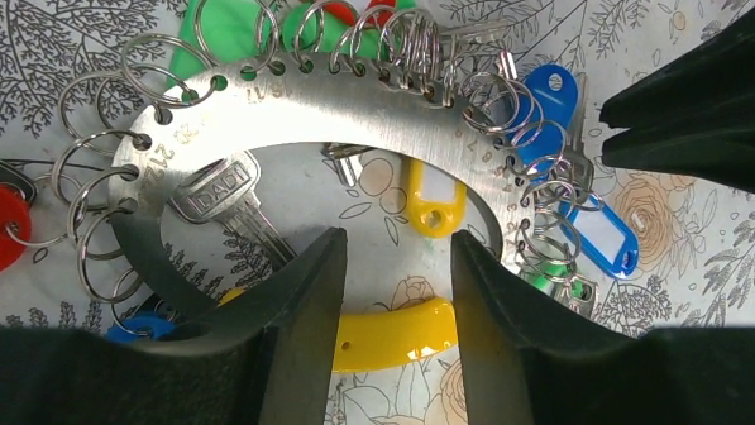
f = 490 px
### From which side should air be blown at the blue tag at x=144, y=321 to move it toward the photo's middle, left or right?
left

### If the items were numbered upward starting from the bottom of the picture, which of the yellow tag at x=436, y=197 or the blue tag at x=144, y=321 gets the larger number?
the yellow tag

### If a person has spotted the blue tag at x=144, y=321, is looking rightward in the picture the right advice for finding the yellow tag at x=436, y=197?
yes

